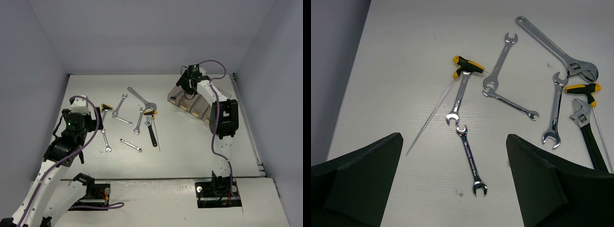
Tool tip moves 9.9 cm along its heading. Still short of the combo wrench near (458, 99) afterwards?
Answer:
Yes
To grab the short double-ended wrench near (471, 161), do I steer left or right?
Answer:
Right
Forward distance along the gripper's axis, fingertips to the short double-ended wrench near (471, 161)? Give it in cm.
Answer:
~8.4 cm
